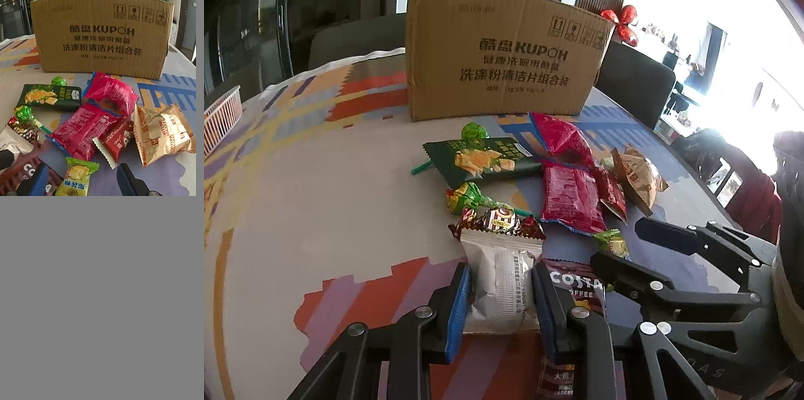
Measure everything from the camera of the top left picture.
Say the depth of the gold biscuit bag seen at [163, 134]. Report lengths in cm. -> 12.5
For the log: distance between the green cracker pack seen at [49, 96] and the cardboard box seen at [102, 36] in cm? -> 12.8
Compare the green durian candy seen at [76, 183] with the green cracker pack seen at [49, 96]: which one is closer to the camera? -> green durian candy
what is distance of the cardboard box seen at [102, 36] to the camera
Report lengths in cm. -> 22.5
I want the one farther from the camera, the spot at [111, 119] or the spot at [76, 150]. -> spot at [111, 119]
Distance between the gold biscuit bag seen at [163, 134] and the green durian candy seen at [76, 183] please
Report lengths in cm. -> 9.0
